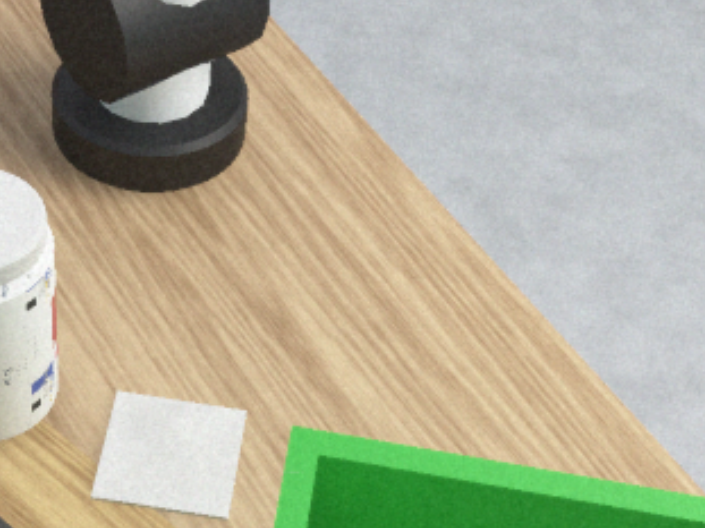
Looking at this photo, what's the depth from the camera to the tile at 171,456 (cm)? Around 71.9 centimeters.
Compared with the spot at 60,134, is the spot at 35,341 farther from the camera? no
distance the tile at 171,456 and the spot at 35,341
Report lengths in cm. 9.3 centimeters or so.
